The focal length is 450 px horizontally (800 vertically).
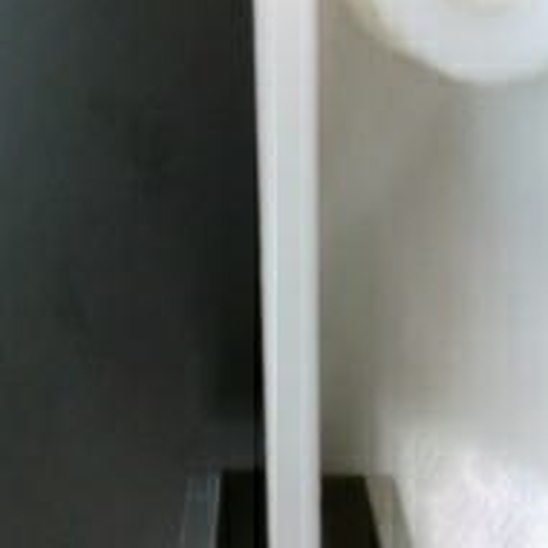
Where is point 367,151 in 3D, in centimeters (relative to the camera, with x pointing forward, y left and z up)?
(7.2, -1.5, 1.1)

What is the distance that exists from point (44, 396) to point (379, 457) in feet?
0.224

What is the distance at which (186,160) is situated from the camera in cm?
8.7

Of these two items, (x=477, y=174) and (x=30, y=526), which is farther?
(x=30, y=526)

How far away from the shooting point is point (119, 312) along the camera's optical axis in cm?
9.2

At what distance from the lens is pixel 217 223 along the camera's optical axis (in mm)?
89

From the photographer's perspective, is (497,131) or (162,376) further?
(162,376)

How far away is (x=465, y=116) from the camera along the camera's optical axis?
0.072 meters

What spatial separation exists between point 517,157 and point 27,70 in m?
0.086

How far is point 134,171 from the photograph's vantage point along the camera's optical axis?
0.286 ft

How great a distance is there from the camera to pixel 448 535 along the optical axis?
8.1 centimetres

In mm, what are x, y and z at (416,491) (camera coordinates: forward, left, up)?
(80, -25, -21)

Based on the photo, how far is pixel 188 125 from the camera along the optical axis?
86mm

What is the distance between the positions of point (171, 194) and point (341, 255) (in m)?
0.035

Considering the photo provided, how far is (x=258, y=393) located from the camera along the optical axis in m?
0.095

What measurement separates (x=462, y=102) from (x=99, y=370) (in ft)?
0.242

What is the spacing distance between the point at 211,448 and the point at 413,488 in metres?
0.041

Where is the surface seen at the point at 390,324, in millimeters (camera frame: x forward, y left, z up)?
(77, -19, -5)

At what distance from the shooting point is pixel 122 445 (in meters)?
0.096
